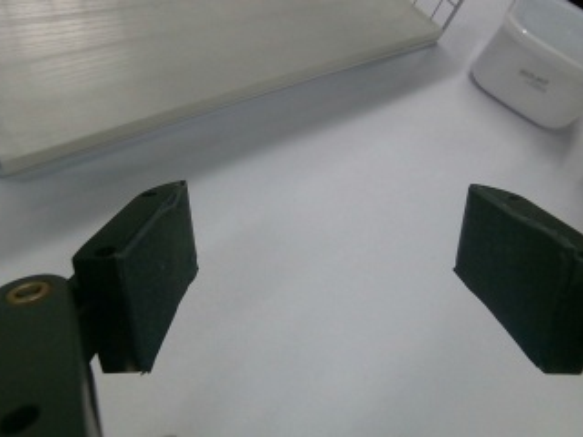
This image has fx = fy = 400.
- please estimate depth for the tub seen at [552, 59]
Round it.
- Around 32 centimetres.
- I need to know which of pixel [372, 350] and pixel [525, 266] is farther from the camera.
- I think pixel [372, 350].
- Quick one: depth of pixel [246, 186]? Round it.
- Maybe 24 centimetres.
- Is it the case that pixel [122, 161] lies farther from the camera than pixel [542, 104]?
- No.
